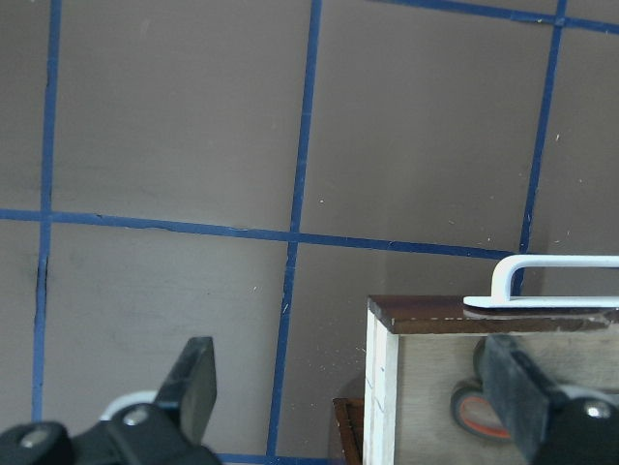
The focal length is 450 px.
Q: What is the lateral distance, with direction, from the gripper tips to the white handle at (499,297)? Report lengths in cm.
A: 10.8 cm to the right
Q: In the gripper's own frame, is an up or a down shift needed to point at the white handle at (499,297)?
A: down
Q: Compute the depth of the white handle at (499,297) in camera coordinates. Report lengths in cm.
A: 30.6 cm
